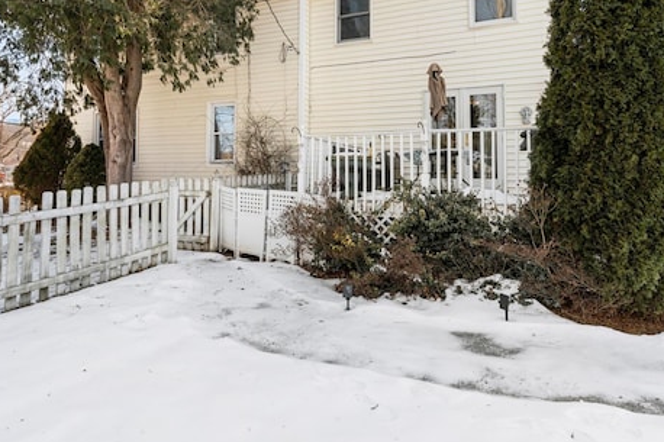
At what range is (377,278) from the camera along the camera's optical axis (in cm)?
535

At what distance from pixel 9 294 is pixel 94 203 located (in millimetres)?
1385

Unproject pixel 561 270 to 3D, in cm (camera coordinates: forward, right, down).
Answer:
(462, 228, 49)

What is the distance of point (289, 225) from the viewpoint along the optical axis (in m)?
6.46

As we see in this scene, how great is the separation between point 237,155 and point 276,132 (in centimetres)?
124

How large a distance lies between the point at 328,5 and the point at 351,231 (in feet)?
24.6

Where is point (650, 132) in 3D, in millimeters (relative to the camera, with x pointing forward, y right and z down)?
(4352, 3011, -838)

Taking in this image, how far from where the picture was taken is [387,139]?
10.6 m

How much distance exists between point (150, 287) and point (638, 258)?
4972mm

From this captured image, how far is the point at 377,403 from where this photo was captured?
2.80 metres

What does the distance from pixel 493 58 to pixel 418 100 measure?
69.6 inches

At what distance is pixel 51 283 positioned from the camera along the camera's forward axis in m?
4.77

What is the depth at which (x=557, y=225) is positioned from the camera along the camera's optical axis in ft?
16.0

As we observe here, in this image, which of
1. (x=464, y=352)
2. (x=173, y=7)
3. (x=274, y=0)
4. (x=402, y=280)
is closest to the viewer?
(x=464, y=352)

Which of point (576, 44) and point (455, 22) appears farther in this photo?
point (455, 22)

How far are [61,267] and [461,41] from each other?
345 inches

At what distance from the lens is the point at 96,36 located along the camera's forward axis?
8187 mm

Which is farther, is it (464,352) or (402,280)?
(402,280)

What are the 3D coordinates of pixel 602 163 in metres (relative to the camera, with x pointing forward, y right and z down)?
(4.53, 2.66, -0.57)

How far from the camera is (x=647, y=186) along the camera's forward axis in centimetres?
433

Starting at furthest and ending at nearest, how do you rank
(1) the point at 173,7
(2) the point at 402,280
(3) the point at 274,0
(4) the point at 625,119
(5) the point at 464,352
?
(3) the point at 274,0
(1) the point at 173,7
(2) the point at 402,280
(4) the point at 625,119
(5) the point at 464,352

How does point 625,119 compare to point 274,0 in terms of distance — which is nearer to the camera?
point 625,119

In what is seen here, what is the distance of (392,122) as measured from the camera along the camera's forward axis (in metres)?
10.6
